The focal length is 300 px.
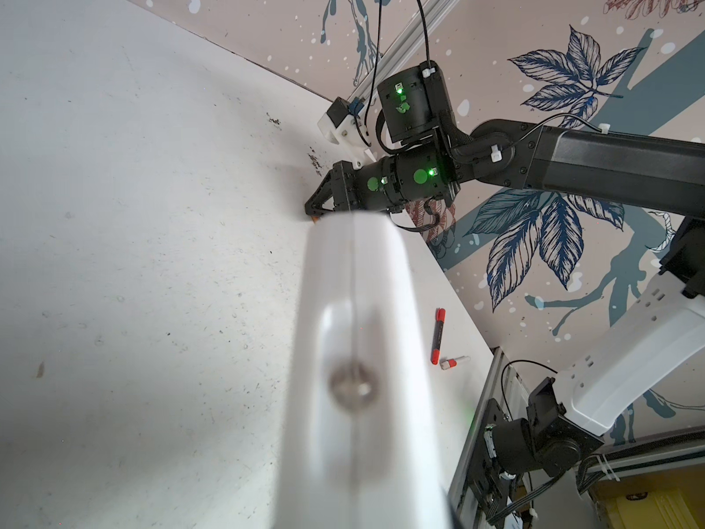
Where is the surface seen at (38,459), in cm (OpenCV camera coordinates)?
(-16.3, 9.5, 16.4)

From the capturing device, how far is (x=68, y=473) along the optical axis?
16.9 centimetres

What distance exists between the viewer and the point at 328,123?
382 mm

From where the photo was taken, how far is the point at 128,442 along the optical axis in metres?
0.190

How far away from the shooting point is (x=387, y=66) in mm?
776

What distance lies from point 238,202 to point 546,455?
0.488 meters

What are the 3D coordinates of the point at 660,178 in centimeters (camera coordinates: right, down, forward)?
(27.0, -7.0, 24.7)

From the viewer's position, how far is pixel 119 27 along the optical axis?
1.191 ft

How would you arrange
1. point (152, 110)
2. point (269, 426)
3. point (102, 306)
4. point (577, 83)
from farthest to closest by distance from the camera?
point (577, 83)
point (152, 110)
point (269, 426)
point (102, 306)

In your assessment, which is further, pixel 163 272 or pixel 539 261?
pixel 539 261

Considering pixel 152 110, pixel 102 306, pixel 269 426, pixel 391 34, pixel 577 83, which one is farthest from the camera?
pixel 391 34

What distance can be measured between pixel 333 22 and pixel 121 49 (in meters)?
0.435

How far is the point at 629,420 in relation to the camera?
60.5 centimetres

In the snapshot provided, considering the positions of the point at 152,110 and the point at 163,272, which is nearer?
the point at 163,272

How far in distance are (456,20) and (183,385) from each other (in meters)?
0.856

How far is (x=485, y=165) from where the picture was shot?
0.281 metres

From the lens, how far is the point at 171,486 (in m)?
0.194

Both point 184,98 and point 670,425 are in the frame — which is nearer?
point 184,98

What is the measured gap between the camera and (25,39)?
0.896 feet

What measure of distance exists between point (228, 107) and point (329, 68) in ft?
1.254

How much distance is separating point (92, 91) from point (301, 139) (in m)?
0.305

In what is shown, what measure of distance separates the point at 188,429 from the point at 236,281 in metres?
0.127

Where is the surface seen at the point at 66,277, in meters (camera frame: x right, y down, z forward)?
(-0.193, 0.008, 0.209)
